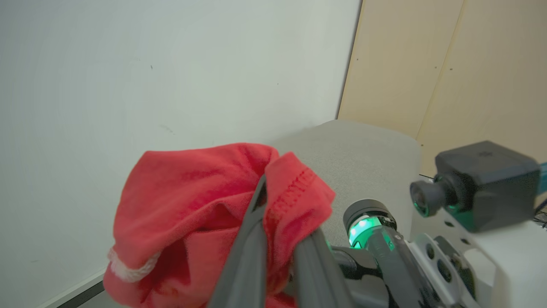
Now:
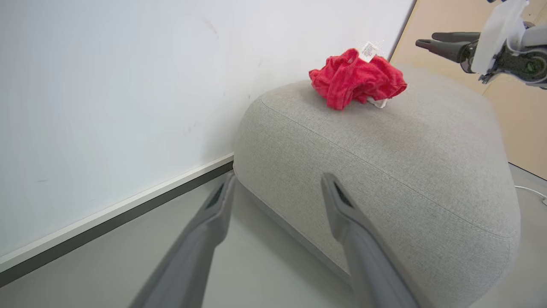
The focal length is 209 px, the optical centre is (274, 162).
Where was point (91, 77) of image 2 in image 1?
[79, 189]
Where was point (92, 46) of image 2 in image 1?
[81, 169]
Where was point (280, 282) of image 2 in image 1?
out of view
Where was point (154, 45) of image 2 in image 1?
[126, 158]
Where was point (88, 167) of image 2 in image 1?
[74, 255]
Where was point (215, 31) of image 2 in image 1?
[173, 138]
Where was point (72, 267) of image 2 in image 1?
out of view
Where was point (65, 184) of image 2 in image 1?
[56, 271]
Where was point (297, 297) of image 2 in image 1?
out of view
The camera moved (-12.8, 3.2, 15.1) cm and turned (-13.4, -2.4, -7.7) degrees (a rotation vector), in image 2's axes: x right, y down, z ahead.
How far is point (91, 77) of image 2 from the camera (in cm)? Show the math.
Match in image 1: (79, 189)
Lens distortion: too large to triangulate
Depth by eye ≈ 33.0 cm
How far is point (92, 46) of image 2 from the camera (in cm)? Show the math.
Match in image 1: (81, 169)
Lens distortion: too large to triangulate
Depth by eye ≈ 31.1 cm
